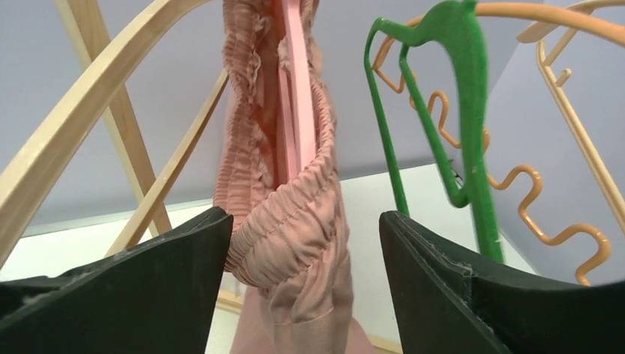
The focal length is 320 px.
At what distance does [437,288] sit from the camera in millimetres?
85

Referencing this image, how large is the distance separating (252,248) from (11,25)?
47.9 cm

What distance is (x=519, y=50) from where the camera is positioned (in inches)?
25.64

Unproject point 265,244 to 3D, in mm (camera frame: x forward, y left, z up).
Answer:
(118, 17, -25)

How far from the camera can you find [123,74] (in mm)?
128

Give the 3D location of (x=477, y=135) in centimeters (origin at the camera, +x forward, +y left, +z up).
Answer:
(16.4, -8.4, 2.1)

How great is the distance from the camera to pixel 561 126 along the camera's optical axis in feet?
1.948

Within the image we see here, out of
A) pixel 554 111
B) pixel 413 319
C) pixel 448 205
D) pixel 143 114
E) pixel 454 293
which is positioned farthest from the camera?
pixel 448 205

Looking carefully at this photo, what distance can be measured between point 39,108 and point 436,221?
0.729m

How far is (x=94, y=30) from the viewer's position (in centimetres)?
22.4

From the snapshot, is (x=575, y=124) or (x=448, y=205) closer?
(x=575, y=124)

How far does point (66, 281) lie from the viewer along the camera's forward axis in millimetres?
63

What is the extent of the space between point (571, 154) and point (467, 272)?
26.35 inches

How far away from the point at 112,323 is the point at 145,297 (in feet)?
0.035

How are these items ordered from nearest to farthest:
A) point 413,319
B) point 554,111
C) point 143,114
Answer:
point 413,319 < point 143,114 < point 554,111

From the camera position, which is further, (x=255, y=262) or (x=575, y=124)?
(x=575, y=124)

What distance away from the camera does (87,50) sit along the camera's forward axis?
223 millimetres

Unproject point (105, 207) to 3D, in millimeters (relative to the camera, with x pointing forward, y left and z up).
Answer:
(622, 405, -60)

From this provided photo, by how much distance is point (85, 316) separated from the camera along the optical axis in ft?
0.175

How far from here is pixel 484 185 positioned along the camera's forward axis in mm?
161

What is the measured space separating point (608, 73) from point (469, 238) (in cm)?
36.3

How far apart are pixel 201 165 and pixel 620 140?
722 millimetres

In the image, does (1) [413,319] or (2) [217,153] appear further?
(2) [217,153]
